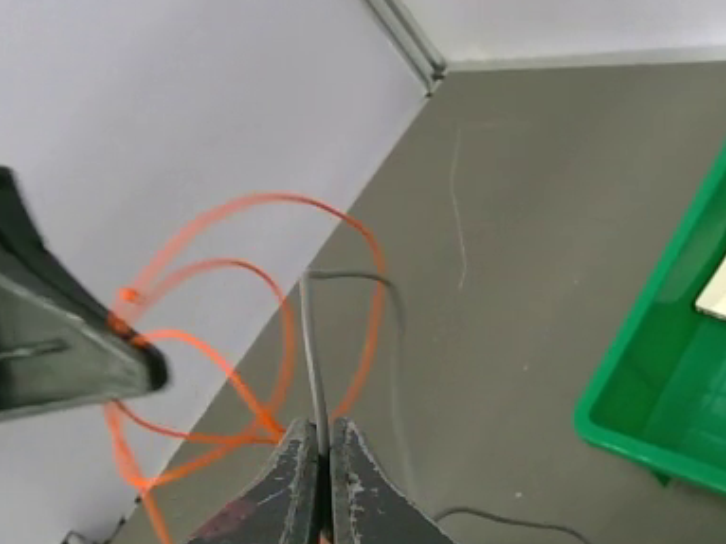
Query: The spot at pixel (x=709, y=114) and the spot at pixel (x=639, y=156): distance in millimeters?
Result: 63 millimeters.
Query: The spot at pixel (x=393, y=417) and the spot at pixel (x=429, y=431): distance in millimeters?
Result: 43 millimeters.
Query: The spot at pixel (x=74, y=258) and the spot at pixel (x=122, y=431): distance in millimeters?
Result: 208 millimeters.
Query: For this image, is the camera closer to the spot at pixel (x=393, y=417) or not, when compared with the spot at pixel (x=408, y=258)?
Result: Yes.
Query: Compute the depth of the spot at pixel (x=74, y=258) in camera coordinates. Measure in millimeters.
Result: 780 millimeters.
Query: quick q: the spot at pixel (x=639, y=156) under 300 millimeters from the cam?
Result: No.
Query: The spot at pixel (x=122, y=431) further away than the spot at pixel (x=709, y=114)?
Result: Yes.
